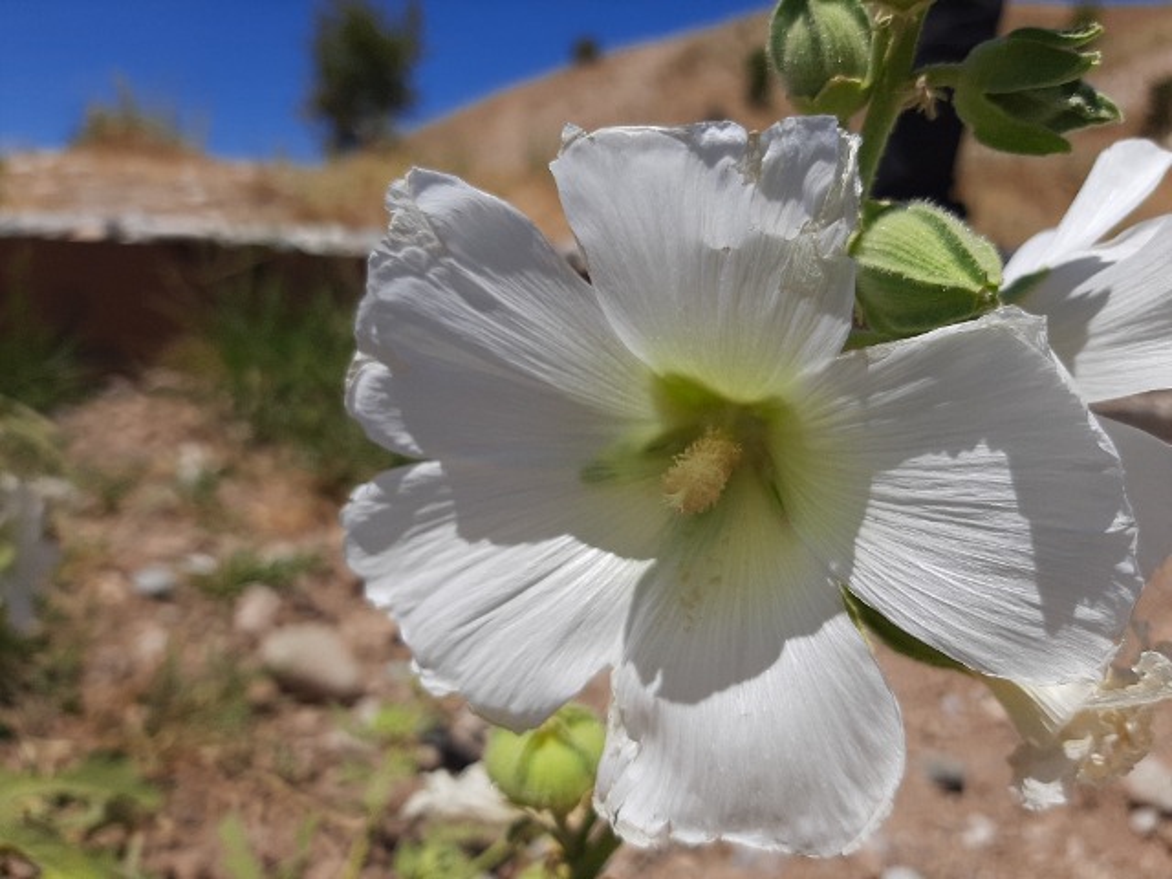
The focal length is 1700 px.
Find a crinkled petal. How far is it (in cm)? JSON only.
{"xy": [967, 497], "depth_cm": 17.9}
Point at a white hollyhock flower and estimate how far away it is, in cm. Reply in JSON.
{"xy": [713, 480], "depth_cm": 20.0}
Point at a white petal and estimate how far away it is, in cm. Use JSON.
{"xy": [746, 700], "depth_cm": 18.9}
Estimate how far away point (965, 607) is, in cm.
18.1
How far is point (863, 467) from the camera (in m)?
0.19
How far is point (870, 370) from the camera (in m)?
0.18
